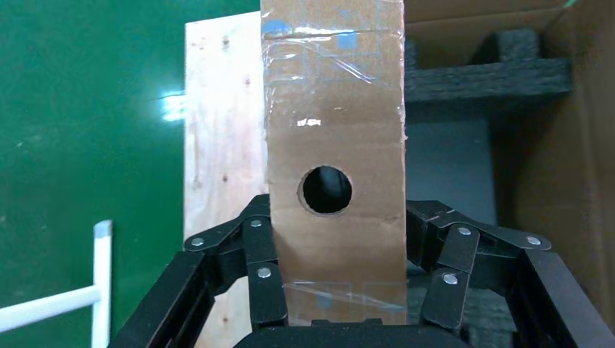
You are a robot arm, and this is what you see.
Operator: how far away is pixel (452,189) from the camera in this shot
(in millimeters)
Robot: It's 452 millimeters away.
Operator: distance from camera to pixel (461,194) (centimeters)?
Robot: The camera is 45.0 centimeters from pixel (461,194).
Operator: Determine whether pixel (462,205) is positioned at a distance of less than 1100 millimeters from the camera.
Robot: Yes
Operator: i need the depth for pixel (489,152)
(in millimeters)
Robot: 444 millimeters, roughly.
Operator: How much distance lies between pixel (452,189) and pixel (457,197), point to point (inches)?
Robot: They're about 0.5 inches apart.
